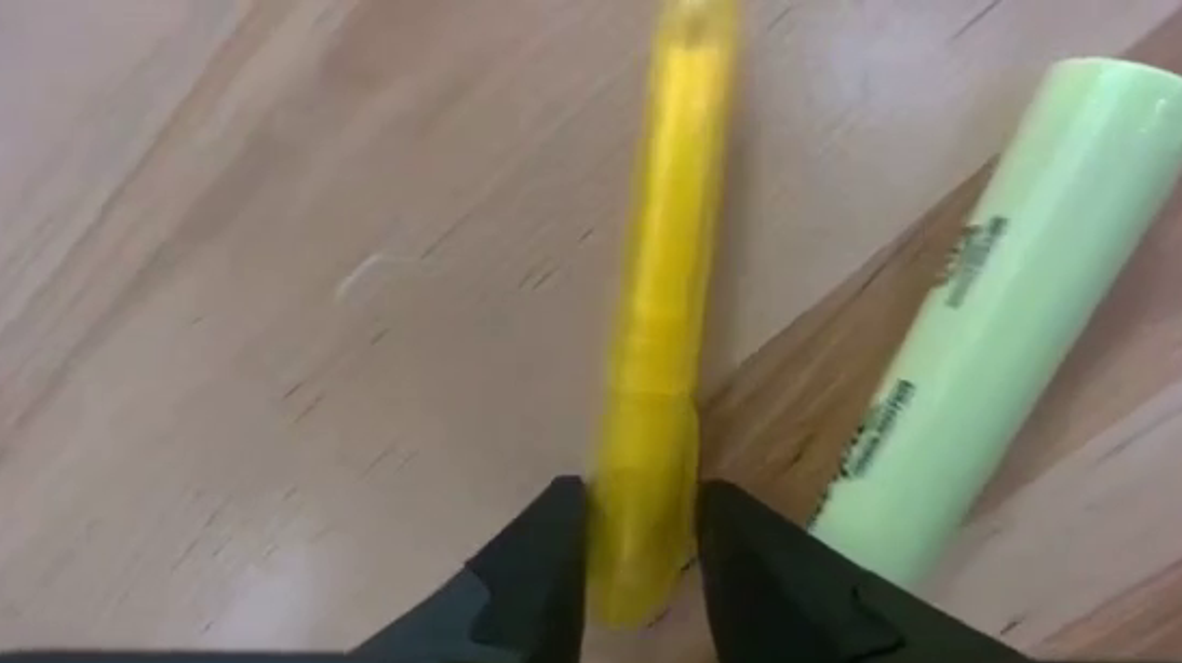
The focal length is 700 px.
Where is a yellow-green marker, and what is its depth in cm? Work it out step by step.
Location: (1120, 119)
Edge pixels: (947, 272), (1067, 349)
Span in pixels = √((1067 − 947)² + (349 − 272)²) = 143 px
Actual span ≈ 1.7 cm
Distance = focal length × actual span / span in pixels = 700 × 1.7 / 143 = 8.3 cm
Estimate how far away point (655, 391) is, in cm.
9.3
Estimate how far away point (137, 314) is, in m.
0.10
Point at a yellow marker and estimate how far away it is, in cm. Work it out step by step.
Location: (645, 478)
Edge pixels: (621, 308), (703, 315)
Span in pixels = √((703 − 621)² + (315 − 308)²) = 82 px
Actual span ≈ 1.1 cm
Distance = focal length × actual span / span in pixels = 700 × 1.1 / 82 = 9.4 cm
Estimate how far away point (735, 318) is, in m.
0.10
